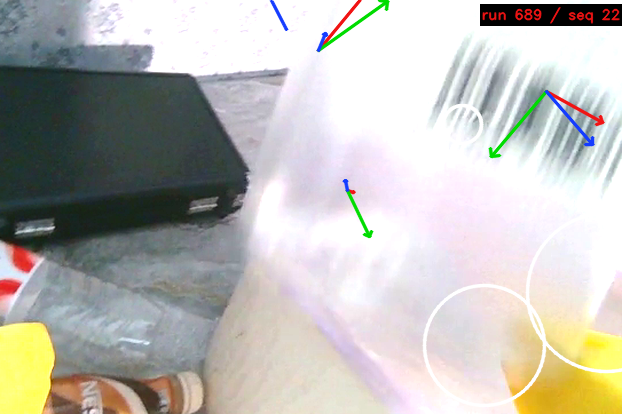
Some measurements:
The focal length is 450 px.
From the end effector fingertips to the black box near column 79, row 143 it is 41.3 cm.
